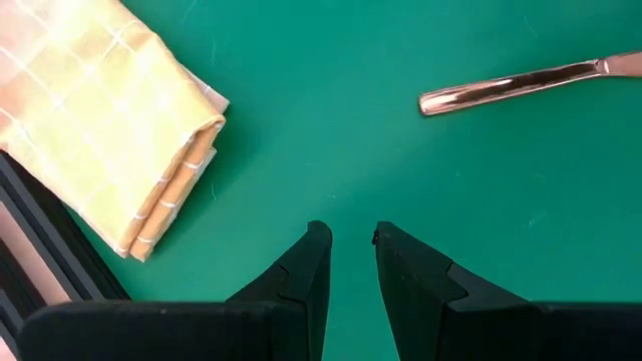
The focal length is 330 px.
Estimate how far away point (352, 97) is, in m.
0.218
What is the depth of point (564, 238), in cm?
19.8
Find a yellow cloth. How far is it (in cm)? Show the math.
Position in the image: (100, 119)
Edge pixels: (32, 175), (158, 35)
Size in the image = sqrt((158 - 32)^2 + (175 - 35)^2) = 188 px
True size: about 12.6 cm
Depth = focal length * true size / size in the image = 330 * 12.6 / 188 = 22.1 cm
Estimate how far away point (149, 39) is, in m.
0.207
